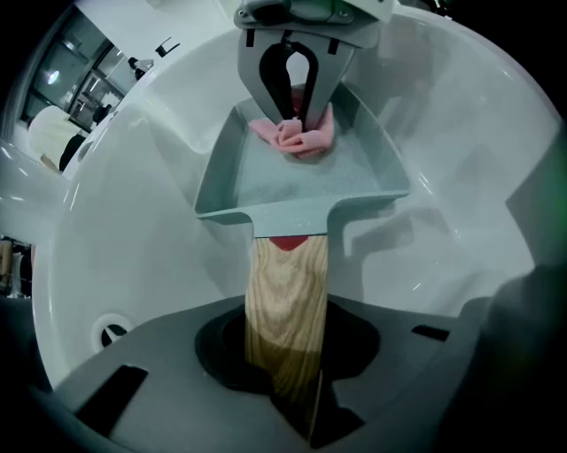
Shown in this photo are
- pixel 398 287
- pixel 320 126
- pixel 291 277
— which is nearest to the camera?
pixel 291 277

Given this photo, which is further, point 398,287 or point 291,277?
point 398,287

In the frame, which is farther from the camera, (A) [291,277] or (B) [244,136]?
(B) [244,136]

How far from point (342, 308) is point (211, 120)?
286 millimetres

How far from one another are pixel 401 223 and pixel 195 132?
31.0cm

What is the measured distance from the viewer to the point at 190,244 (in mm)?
104

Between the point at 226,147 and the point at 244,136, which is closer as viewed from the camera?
the point at 226,147

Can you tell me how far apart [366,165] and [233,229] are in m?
0.153

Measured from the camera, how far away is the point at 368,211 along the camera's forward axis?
120 mm

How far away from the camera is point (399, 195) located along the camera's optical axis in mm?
86

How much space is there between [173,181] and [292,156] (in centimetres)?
13.4

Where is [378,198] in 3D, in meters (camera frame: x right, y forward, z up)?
(0.062, 0.076, 0.018)

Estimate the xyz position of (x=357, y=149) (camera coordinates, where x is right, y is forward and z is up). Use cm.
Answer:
(8.0, 12.4, 8.5)

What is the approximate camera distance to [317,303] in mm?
52

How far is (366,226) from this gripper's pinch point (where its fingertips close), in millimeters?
89

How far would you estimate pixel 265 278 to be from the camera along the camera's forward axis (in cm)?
6.4

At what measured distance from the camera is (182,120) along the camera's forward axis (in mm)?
144

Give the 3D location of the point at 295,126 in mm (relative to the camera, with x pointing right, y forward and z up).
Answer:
(11, 109, 94)

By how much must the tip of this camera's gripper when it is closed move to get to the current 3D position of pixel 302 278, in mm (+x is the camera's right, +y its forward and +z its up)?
(0, -56, 31)

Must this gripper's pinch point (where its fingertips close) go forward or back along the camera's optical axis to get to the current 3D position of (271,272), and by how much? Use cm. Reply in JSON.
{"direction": "back", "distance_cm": 5.2}

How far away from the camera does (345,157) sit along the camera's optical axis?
4.83 inches

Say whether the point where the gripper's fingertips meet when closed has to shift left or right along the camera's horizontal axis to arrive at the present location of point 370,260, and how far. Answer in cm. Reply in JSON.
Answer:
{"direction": "right", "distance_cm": 7.1}

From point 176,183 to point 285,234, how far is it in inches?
5.37

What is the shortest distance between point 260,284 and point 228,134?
17.0 cm

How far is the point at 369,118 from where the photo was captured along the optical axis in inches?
3.87

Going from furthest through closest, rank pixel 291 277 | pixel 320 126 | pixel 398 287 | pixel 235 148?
pixel 235 148, pixel 320 126, pixel 398 287, pixel 291 277

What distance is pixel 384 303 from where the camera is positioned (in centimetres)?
9.1
